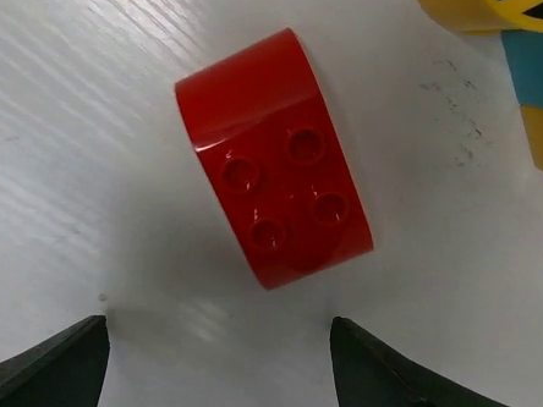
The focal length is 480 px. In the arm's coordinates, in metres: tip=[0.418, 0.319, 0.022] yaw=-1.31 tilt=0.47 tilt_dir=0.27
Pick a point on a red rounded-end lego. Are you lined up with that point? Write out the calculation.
Red rounded-end lego: at (258, 124)
Where the gripper would land: (217, 323)
Offset right in the image ≈ 0.012 m
Offset up in the image ≈ 0.063 m
Image right, in the arm's axes = (cos(yaw), sin(yaw)) = (cos(-1.31), sin(-1.31)) = (0.258, -0.966)
Image up, in the arm's axes = (-sin(yaw), cos(yaw)) = (0.966, 0.258)
Move = offset right × image right + offset up × image up = 0.012 × (0.258, -0.966) + 0.063 × (0.966, 0.258) = (0.064, 0.005) m
New position = tip + move = (0.418, 0.319) + (0.064, 0.005) = (0.482, 0.324) m
Distance to move = √(0.064² + 0.005²) = 0.064 m
Lined up (within 0.02 m)? 0.064 ≥ 0.02, so no
